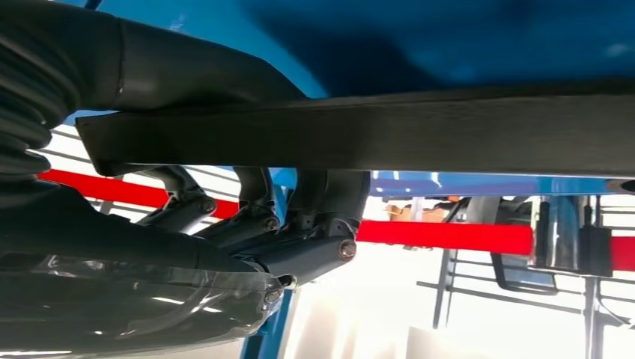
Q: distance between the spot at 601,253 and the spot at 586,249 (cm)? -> About 1.7 cm.
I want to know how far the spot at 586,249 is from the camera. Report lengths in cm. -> About 44.3 cm.
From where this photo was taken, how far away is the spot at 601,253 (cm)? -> About 43.7 cm.
